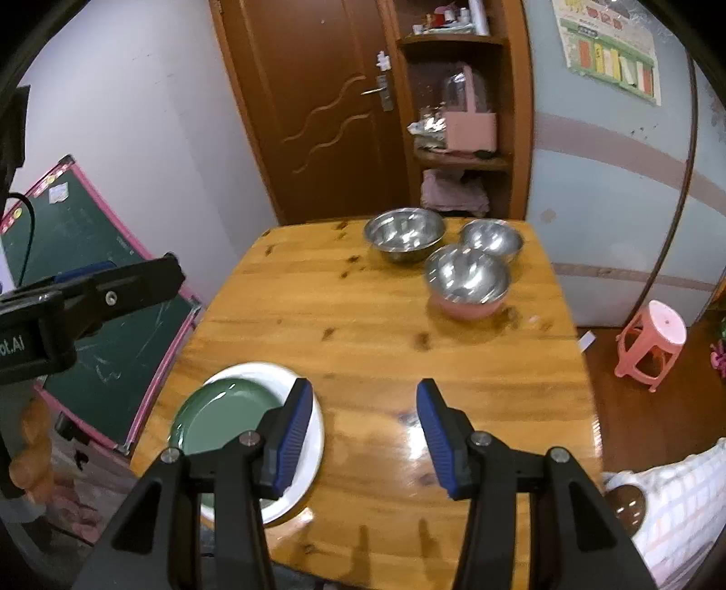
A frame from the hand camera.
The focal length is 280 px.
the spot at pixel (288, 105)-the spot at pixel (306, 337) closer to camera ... spot at pixel (306, 337)
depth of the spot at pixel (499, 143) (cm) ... 71
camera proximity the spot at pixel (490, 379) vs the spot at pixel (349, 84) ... spot at pixel (490, 379)
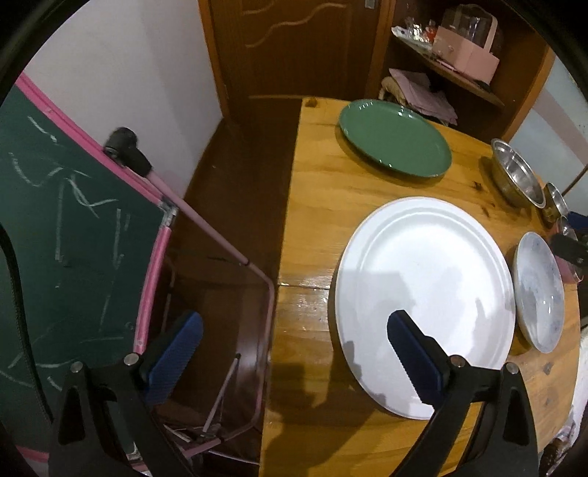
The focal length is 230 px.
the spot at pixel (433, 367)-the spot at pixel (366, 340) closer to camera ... spot at pixel (433, 367)
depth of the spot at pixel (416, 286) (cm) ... 19
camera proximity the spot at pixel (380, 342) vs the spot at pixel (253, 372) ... spot at pixel (380, 342)
